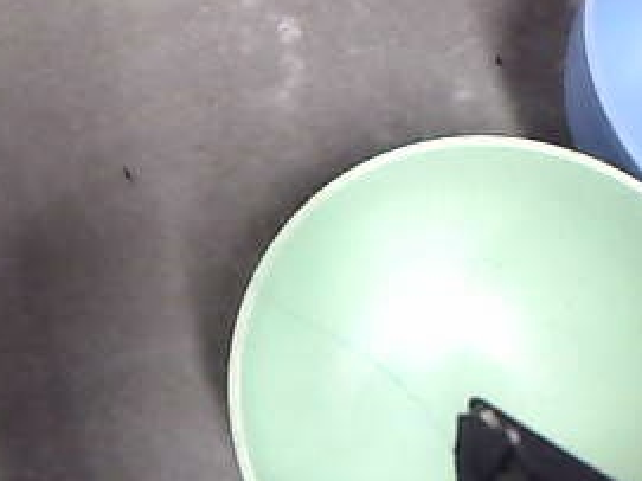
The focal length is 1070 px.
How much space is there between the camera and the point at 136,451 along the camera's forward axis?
35.1cm

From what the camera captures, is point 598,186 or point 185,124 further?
point 185,124

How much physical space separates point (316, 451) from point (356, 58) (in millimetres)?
156

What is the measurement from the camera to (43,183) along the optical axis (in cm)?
38.0

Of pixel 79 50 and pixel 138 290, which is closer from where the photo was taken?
pixel 138 290

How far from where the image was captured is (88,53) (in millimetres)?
401

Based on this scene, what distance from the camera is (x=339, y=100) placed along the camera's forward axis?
40.6cm

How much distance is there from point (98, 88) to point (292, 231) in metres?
0.130

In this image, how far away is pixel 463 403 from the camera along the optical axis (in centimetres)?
35.9

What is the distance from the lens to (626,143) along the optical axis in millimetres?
325

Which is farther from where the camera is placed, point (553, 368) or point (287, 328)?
point (553, 368)

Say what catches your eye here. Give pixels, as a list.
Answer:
- green bowl (512, 399)

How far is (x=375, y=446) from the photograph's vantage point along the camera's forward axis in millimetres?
351

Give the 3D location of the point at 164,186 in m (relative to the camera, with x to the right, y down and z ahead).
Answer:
(-0.057, -0.020, 0.385)

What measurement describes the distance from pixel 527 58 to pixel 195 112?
130 mm

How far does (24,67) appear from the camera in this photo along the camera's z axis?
395 mm

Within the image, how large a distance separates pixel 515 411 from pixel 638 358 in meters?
0.042

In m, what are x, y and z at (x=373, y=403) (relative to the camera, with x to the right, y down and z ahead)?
(0.017, 0.054, 0.357)
